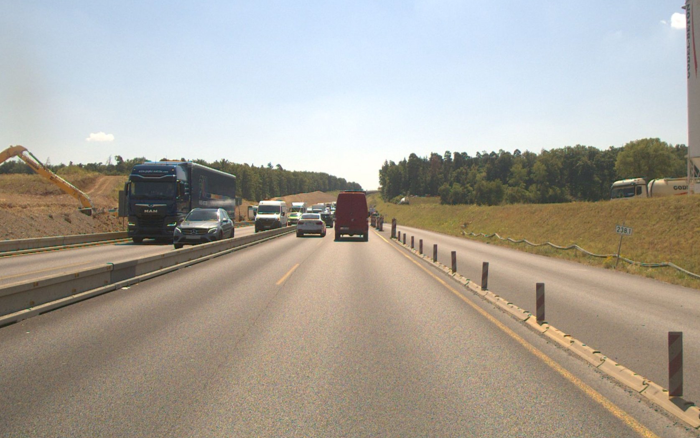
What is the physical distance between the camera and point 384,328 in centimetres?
907

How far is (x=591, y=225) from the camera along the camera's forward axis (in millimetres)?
34837

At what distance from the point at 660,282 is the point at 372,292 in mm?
7458

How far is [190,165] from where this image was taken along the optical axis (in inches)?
1428

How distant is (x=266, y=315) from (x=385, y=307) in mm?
2069

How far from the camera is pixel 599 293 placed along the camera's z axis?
13.4 metres

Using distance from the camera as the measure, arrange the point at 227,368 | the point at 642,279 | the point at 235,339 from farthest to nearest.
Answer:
the point at 642,279
the point at 235,339
the point at 227,368

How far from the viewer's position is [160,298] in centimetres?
1211

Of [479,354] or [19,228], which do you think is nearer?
[479,354]

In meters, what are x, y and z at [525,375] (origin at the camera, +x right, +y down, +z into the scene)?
(1.71, 1.44, 6.53)

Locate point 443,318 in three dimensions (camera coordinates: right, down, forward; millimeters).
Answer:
(1387, 1409, 9983)

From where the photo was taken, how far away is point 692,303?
12.1m

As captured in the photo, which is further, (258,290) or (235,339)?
(258,290)

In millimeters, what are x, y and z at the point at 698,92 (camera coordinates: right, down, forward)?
(27537, -9505, 52529)

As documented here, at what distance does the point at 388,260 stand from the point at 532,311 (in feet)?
39.4

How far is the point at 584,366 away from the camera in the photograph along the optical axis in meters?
6.87

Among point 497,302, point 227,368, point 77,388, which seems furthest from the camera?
point 497,302

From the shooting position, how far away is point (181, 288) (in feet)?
46.0

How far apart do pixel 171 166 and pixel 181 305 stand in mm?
25362

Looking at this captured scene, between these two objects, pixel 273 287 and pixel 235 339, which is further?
pixel 273 287

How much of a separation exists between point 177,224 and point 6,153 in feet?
156

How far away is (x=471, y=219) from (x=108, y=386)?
2557 inches

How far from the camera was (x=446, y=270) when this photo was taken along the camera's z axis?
18.4 meters
